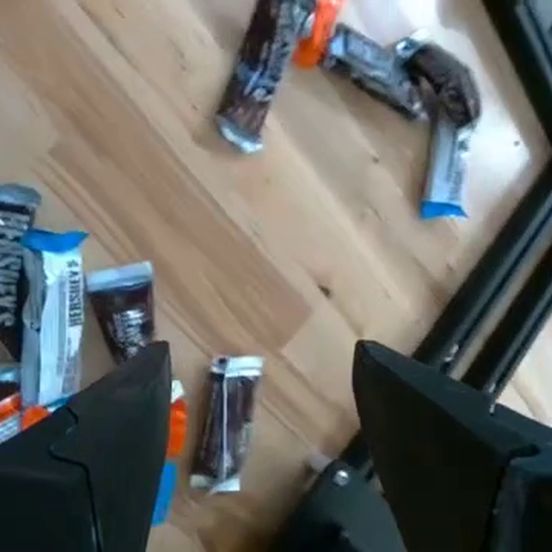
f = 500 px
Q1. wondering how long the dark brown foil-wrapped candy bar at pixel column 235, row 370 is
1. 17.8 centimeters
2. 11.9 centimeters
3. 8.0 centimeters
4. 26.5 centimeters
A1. 3.

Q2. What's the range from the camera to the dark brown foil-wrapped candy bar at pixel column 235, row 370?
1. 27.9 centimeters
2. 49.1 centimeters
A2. 1.

